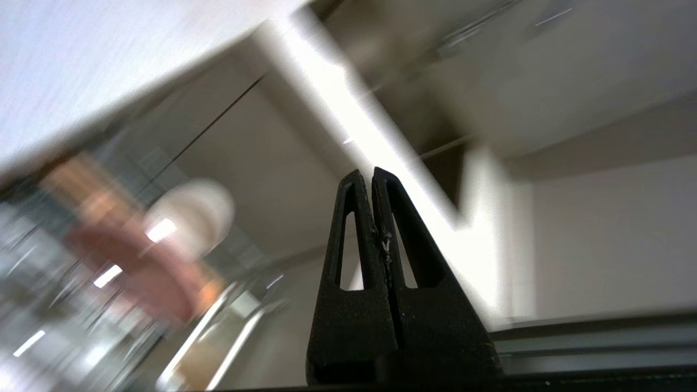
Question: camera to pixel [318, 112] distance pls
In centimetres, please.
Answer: Approx. 51.2 cm

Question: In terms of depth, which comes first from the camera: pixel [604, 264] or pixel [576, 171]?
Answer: Pixel [604, 264]

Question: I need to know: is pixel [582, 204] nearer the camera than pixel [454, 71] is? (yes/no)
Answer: Yes

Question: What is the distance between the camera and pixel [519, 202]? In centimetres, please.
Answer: Approx. 94.2 cm

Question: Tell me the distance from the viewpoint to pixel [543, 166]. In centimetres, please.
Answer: Approx. 99.6 cm

